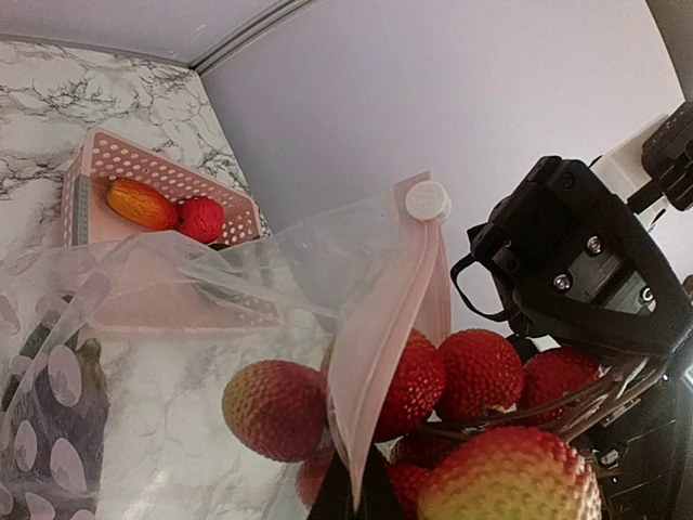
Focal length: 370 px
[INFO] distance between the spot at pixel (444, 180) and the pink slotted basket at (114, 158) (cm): 55
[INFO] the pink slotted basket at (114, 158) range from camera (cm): 34
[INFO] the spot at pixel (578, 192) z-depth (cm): 14
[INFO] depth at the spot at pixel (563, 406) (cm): 10
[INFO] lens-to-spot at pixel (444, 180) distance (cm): 67
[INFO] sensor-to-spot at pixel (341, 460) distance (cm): 8
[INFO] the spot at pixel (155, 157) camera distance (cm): 37
